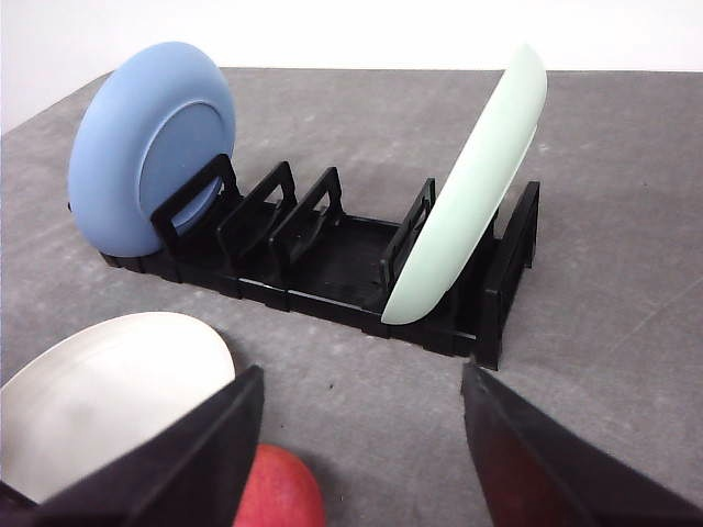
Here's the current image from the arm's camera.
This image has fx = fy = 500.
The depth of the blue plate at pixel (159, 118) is 39.7 cm.
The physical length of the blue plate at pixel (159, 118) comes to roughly 18.5 cm.
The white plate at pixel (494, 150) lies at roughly 24.3 cm from the camera.
